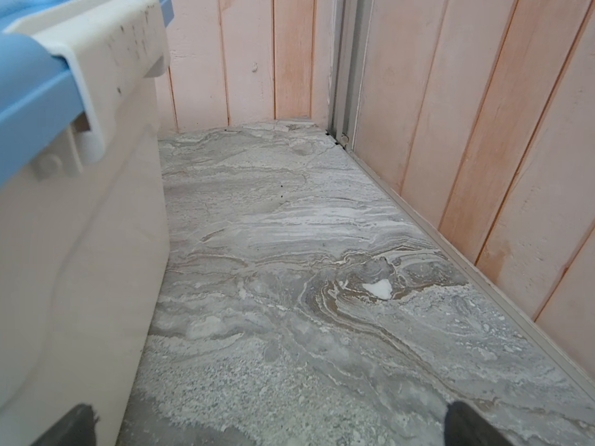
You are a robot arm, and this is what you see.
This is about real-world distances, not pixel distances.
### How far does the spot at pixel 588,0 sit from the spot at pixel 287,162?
approx. 27.3 centimeters

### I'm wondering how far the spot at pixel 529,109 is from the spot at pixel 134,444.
approx. 34.9 centimeters

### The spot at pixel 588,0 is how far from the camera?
approx. 24.9 centimeters

